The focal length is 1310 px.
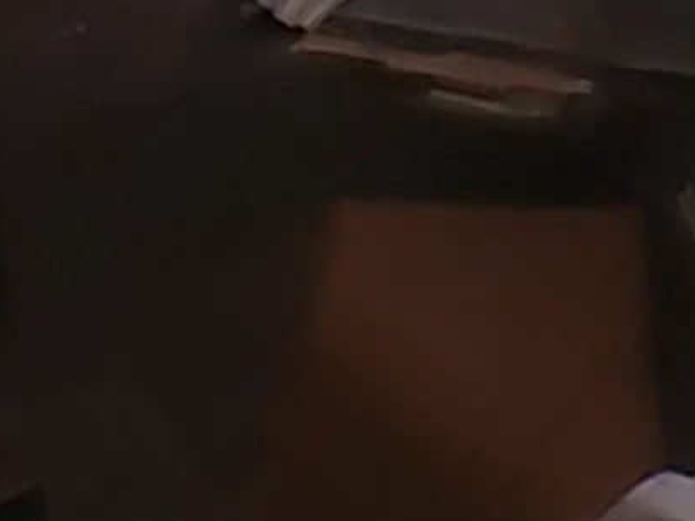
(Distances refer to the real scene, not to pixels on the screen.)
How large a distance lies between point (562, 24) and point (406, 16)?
10.4cm

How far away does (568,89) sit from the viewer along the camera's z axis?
31.51 inches

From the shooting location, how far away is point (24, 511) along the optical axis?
1.405m

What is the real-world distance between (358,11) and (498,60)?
10.6 cm

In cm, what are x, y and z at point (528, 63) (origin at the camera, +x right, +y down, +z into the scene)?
(11.3, -12.3, 81.1)

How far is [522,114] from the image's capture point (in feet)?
2.648

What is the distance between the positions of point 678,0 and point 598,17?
0.053 metres

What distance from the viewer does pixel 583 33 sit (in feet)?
2.792

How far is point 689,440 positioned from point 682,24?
0.314 metres

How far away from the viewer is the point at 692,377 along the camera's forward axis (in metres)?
0.671

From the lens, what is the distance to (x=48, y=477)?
1396 mm

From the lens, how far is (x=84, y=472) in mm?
1390

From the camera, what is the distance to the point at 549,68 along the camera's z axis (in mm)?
805

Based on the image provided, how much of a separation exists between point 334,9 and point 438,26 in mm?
70

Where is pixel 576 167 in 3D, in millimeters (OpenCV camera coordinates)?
(140, -57, 799)

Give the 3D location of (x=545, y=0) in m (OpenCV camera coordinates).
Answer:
(0.133, -0.173, 0.867)

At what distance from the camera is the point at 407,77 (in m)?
0.840

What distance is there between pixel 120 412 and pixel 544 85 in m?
0.723
